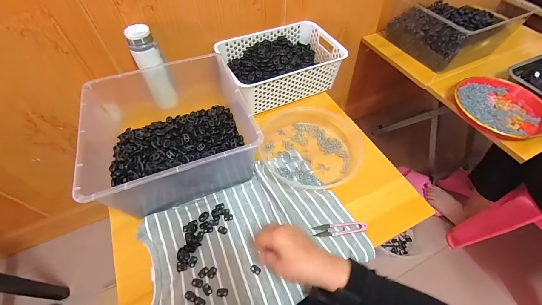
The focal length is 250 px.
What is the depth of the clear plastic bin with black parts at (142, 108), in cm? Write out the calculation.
Opposite edges: (77, 134), (261, 134)
Real size ≈ 39.2 cm
Size in the image = 261 - 77 = 184 px
Depth = focal length * real size / size in the image = 250 * 39.2 / 184 = 53.3 cm
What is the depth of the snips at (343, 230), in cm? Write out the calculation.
Opposite edges: (311, 229), (366, 225)
Real size ≈ 10.6 cm
Size in the image = sqrt((366 - 311)^2 + (229 - 225)^2) = 55 px
Depth = focal length * real size / size in the image = 250 * 10.6 / 55 = 48.2 cm
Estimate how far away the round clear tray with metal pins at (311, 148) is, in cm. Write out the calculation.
Opposite edges: (259, 149), (363, 149)
Real size ≈ 24.4 cm
Size in the image = 363 - 259 = 104 px
Depth = focal length * real size / size in the image = 250 * 24.4 / 104 = 58.7 cm
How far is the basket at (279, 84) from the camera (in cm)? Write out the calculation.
Opposite edges: (235, 83), (344, 46)
Real size ≈ 31.7 cm
Size in the image = sqrt((344 - 235)^2 + (83 - 46)^2) = 115 px
Depth = focal length * real size / size in the image = 250 * 31.7 / 115 = 68.9 cm
